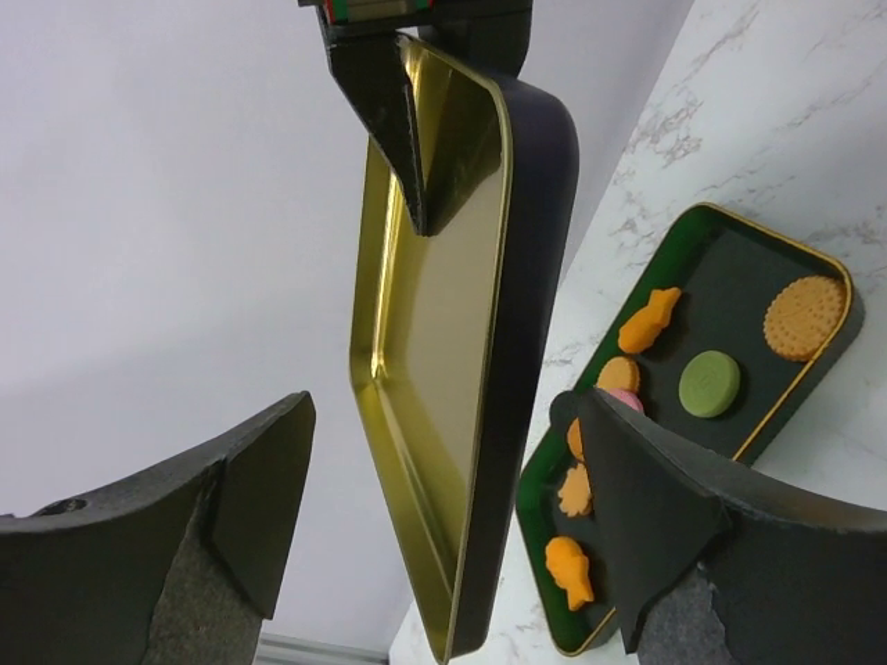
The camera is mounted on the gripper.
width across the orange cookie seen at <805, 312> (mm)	48
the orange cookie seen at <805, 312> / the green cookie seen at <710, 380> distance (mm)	73
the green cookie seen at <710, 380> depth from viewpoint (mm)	348
